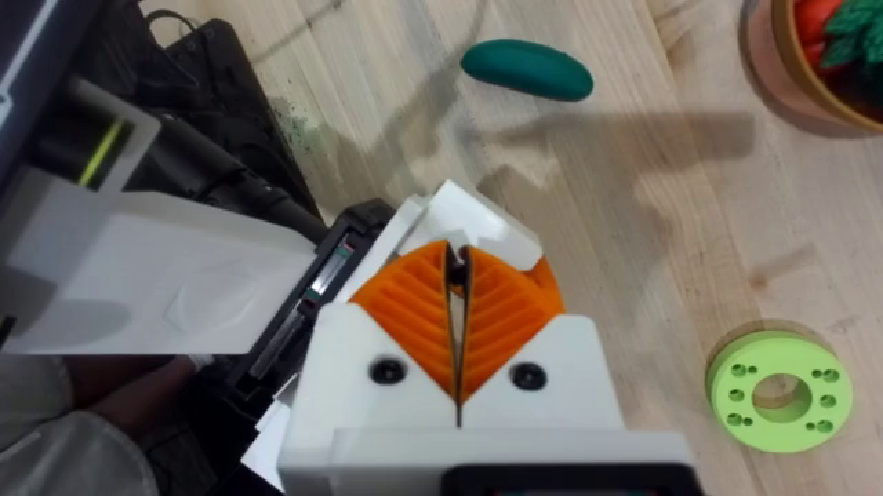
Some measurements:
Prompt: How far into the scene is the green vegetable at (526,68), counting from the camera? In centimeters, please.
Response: ~33.4 cm

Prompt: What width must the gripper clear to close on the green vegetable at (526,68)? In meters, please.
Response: ~0.031 m

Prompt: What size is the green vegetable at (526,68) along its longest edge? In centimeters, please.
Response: ~8.9 cm

